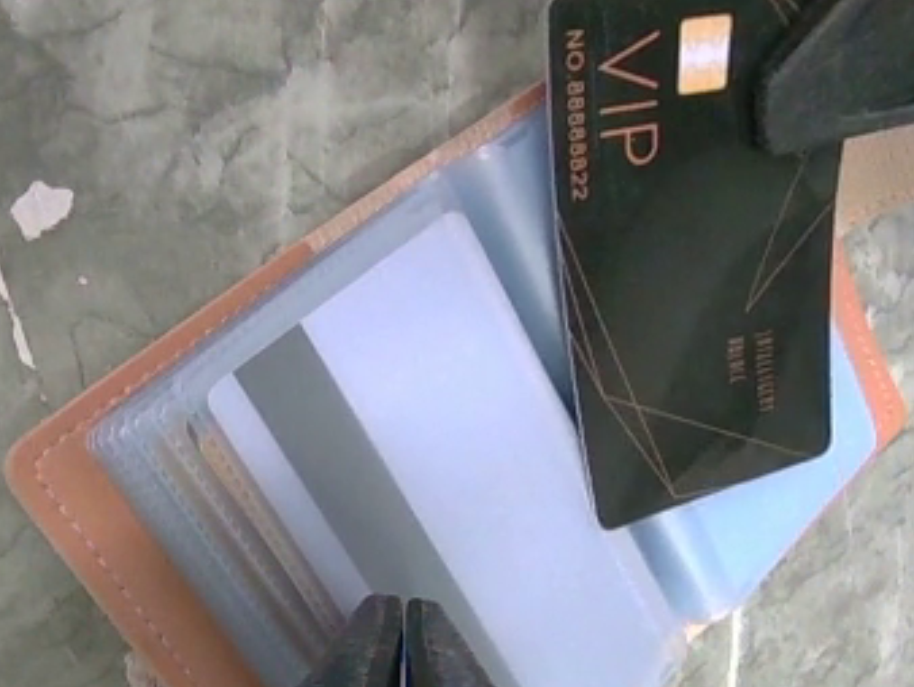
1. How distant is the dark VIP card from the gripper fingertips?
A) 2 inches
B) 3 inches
B
